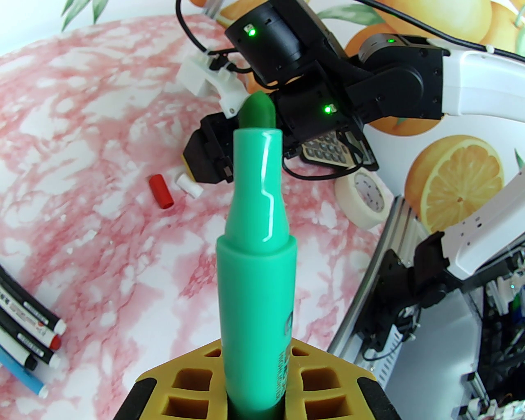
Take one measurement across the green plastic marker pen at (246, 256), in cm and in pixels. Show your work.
Real size ≈ 1.4 cm
Opposite edges: (216, 256), (296, 256)
Size in the image = 296 - 216 = 80 px
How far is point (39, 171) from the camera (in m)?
0.233
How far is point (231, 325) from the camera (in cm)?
4.7
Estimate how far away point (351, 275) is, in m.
0.396
